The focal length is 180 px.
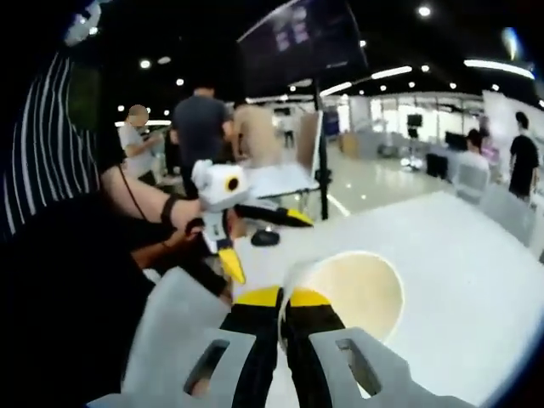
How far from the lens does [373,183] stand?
10.497 feet

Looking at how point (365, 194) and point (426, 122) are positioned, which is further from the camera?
point (426, 122)

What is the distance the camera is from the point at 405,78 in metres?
3.218

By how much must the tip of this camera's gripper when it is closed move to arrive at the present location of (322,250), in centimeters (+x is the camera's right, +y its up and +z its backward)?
(11.2, -7.6, -39.8)

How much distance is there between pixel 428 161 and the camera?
3.147 meters

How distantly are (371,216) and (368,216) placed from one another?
0.011 m

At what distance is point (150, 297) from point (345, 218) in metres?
0.669

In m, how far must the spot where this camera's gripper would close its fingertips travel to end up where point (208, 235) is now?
0.168

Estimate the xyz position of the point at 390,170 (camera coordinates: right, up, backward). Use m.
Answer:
(2.701, 0.908, -3.839)

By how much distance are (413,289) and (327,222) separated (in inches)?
15.85

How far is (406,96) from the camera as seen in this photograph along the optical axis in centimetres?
351.5

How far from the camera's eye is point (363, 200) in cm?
261.4

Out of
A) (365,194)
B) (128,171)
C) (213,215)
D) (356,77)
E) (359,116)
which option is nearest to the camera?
(213,215)

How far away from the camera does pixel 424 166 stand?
11.436 feet

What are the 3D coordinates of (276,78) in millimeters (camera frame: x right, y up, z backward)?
(-19, 483, -554)

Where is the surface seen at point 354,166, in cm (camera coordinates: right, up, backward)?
(186.9, 105.6, -432.9)

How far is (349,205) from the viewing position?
2.524 metres

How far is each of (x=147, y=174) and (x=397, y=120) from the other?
5.836 meters

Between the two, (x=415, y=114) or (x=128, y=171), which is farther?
(x=415, y=114)

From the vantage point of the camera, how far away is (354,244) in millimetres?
528

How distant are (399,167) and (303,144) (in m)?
4.639

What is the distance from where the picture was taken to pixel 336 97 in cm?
448.9

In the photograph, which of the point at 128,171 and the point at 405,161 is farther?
the point at 405,161

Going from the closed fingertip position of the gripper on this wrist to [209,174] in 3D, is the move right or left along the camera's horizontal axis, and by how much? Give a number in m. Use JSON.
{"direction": "left", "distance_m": 0.122}

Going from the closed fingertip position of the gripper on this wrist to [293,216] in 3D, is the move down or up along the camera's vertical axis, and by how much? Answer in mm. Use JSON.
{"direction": "up", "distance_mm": 39}

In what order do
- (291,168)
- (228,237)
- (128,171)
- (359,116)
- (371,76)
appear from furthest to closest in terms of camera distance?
(359,116), (371,76), (128,171), (291,168), (228,237)

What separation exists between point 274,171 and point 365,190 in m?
2.564
